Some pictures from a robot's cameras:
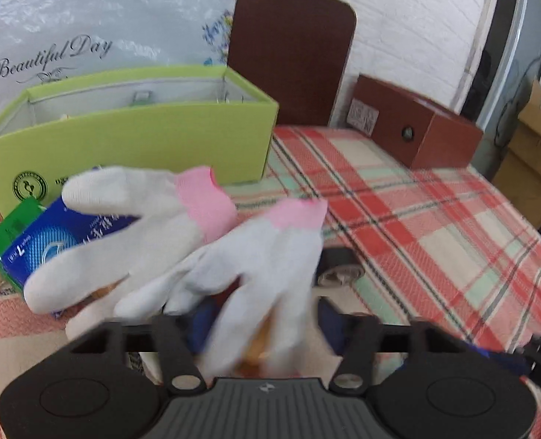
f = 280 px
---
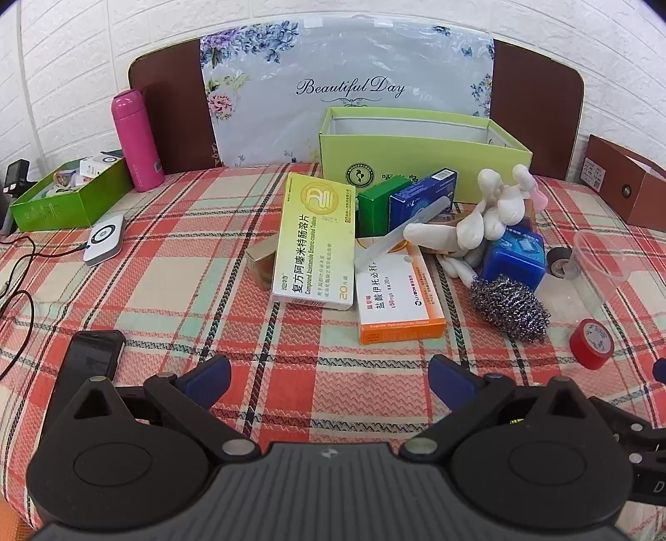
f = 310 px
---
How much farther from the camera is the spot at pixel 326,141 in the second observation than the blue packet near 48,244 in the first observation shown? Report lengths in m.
0.203
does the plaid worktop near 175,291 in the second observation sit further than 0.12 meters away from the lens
Yes.
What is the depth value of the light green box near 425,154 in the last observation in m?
0.338
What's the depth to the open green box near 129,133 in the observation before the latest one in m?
0.188
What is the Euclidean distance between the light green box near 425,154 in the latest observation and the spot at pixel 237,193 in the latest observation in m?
0.263
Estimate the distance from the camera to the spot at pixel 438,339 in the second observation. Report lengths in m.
0.232
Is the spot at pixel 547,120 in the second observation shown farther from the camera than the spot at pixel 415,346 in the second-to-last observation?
Yes.
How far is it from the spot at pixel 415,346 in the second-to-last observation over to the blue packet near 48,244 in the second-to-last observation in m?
0.202
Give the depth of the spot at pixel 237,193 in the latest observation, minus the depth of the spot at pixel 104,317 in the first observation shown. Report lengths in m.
0.308
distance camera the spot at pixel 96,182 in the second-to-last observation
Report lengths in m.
0.110
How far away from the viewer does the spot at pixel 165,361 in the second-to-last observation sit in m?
0.066
